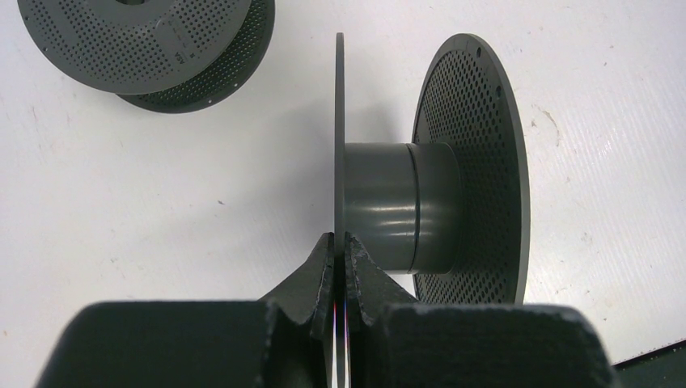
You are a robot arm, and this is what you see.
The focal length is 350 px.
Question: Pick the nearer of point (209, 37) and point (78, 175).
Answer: point (209, 37)

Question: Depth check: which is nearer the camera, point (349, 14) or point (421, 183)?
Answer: point (421, 183)

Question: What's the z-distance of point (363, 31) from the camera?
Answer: 0.334 m

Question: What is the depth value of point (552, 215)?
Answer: 0.323 m

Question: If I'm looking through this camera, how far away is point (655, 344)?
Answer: 0.316 m

